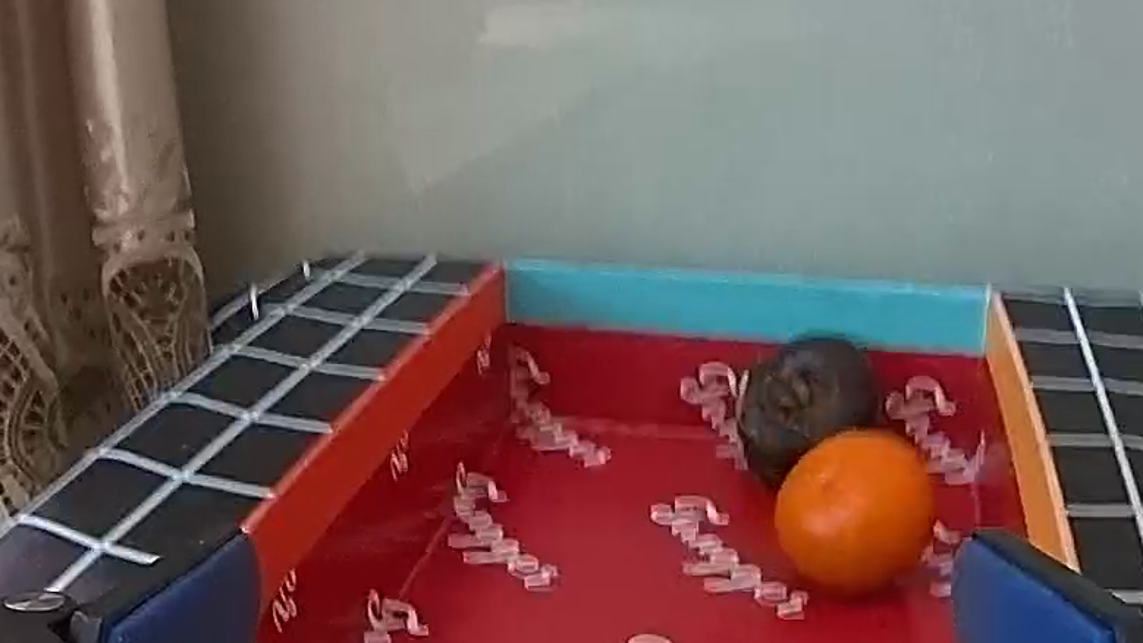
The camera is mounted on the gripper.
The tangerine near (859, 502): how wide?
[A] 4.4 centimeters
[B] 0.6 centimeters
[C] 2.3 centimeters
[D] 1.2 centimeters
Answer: A
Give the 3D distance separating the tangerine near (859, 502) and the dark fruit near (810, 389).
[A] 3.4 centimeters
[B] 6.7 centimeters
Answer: B
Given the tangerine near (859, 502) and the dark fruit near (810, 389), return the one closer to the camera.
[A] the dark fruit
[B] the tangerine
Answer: B
